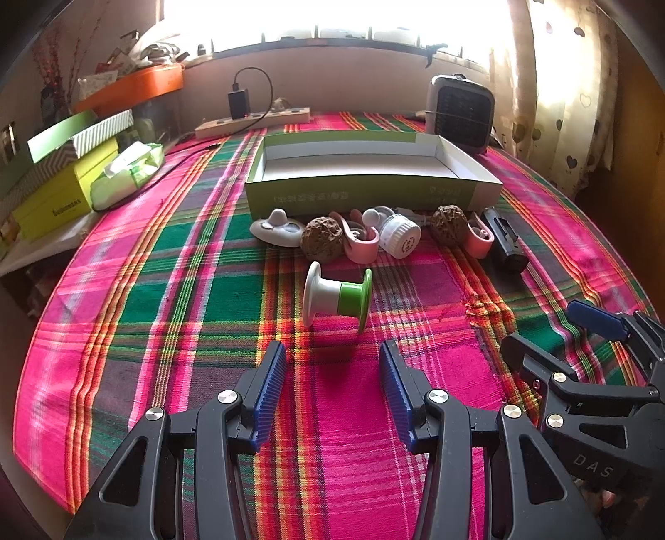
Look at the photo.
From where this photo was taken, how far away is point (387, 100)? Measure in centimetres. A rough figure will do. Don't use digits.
fifty-five centimetres
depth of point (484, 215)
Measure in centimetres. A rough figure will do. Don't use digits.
nineteen centimetres
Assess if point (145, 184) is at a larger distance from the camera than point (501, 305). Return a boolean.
true
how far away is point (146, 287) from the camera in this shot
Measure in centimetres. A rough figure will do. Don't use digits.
sixteen centimetres
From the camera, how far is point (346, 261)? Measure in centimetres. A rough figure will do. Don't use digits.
seventeen centimetres
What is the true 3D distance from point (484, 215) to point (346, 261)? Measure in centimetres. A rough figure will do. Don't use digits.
thirteen centimetres
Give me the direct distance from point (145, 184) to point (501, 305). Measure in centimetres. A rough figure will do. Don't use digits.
forty-five centimetres
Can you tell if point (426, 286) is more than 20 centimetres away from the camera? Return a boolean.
false
